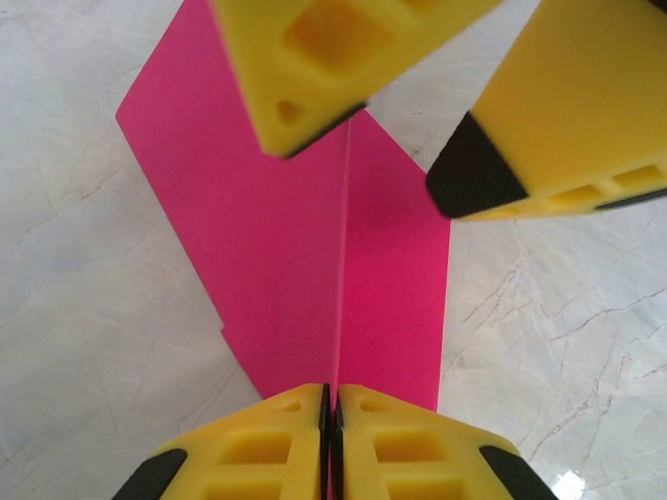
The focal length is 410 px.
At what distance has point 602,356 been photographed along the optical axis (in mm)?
140

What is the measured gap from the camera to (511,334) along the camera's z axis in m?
0.14

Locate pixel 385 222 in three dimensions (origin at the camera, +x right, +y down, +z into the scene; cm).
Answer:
(2.1, -1.1, 15.3)

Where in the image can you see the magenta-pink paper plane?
[281, 239]

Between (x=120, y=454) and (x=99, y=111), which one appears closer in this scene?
(x=120, y=454)

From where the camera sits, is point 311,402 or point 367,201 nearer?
point 311,402

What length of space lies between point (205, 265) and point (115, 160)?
0.186 ft

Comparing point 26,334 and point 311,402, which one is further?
point 26,334

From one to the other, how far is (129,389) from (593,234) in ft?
0.59

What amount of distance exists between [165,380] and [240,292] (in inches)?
1.30

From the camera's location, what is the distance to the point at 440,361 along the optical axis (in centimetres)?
13.2

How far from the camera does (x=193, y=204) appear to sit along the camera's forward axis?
138 millimetres

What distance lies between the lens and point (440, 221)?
0.519 feet

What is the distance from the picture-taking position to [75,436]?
4.21 inches

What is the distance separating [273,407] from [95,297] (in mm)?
80

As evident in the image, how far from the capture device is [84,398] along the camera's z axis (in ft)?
0.37

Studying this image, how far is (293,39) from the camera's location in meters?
0.05

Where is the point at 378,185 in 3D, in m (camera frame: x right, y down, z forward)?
(0.020, -0.026, 0.161)
